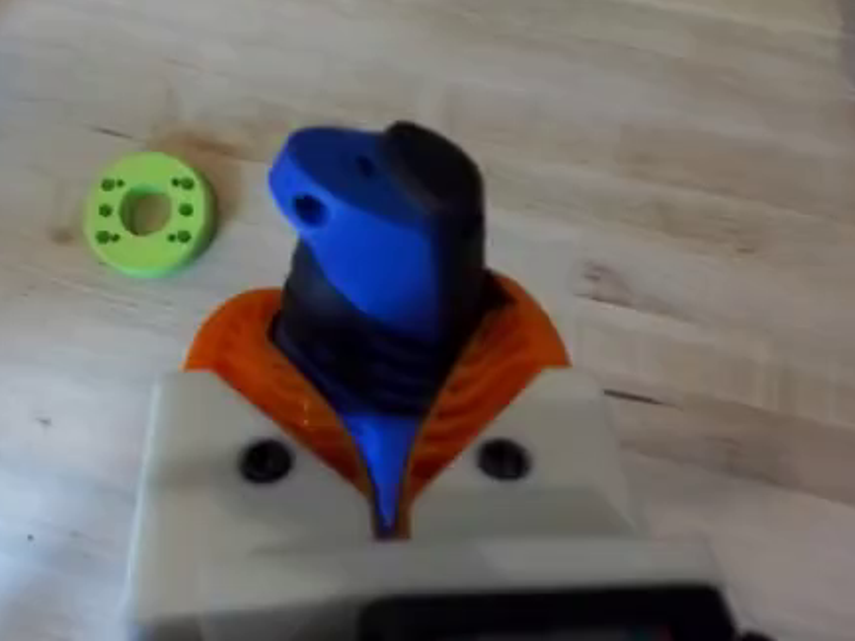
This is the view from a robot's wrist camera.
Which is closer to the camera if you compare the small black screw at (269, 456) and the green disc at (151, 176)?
The small black screw.
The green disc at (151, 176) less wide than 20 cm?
Yep.
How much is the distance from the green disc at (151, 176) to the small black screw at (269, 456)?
42.9 cm.
